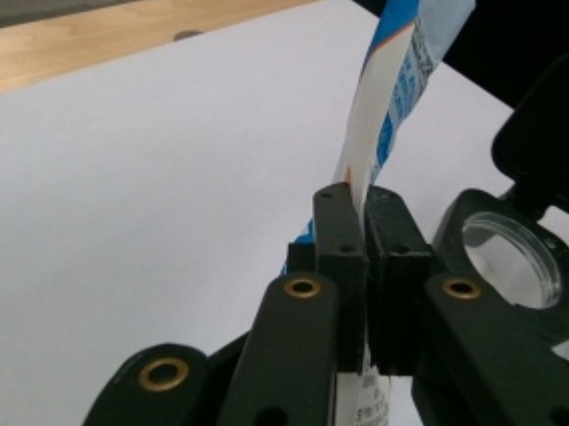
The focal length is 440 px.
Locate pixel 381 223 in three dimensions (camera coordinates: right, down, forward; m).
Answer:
(0.021, 0.002, 0.092)

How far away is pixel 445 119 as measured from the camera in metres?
0.43

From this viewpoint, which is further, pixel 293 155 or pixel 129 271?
pixel 293 155

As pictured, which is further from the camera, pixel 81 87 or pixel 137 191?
pixel 81 87

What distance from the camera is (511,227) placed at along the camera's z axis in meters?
0.23

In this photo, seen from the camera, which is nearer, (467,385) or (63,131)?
(467,385)

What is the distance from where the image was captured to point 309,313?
68mm

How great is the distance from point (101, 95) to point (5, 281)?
0.16 m

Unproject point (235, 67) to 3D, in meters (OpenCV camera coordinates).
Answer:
(-0.043, -0.130, 0.391)

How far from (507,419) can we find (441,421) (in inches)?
1.03

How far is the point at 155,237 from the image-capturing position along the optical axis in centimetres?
25.8

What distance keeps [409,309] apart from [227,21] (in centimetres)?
46.0

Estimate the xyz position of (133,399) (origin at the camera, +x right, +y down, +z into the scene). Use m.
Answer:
(-0.019, 0.023, 0.055)

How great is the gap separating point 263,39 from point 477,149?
0.24 m

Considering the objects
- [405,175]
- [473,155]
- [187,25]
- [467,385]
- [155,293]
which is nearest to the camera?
[467,385]

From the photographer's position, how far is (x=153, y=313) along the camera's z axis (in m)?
0.23

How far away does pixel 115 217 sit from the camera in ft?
0.85

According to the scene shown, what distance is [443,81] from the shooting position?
0.49 metres

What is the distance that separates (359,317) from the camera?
3.21 inches

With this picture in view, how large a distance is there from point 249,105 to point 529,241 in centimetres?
23.3

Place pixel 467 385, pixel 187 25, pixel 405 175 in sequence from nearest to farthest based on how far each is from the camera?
pixel 467 385 → pixel 405 175 → pixel 187 25

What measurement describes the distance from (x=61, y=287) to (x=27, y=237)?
0.04 meters

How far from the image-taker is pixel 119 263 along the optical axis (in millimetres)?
241
